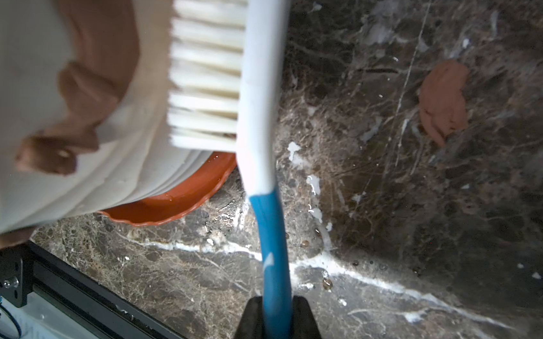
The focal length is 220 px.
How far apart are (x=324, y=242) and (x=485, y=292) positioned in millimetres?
89

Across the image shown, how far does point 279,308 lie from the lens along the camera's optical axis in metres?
0.07

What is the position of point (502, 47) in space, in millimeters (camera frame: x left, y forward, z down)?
(-113, 108, -56)

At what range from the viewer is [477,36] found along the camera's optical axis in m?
0.11

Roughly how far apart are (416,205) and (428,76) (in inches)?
2.60

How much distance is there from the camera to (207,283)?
6.83 inches

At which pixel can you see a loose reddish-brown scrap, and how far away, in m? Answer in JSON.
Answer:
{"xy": [443, 100], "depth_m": 0.114}

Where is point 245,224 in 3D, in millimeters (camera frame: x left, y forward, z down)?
(19, 159, 38)

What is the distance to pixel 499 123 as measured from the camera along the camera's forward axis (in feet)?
0.36

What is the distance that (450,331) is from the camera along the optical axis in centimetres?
12.1

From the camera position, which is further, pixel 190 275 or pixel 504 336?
pixel 190 275

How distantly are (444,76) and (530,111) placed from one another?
0.04 meters

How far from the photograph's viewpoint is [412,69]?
12.0 cm

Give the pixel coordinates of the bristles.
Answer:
[206, 77]

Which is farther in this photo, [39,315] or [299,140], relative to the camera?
[39,315]

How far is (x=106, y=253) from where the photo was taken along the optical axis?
0.687 ft

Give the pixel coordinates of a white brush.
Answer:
[263, 83]

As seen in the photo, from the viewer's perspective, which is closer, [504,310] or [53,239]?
[504,310]

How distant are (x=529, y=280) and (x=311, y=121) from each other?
0.460 ft

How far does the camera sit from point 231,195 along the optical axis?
16.1 centimetres
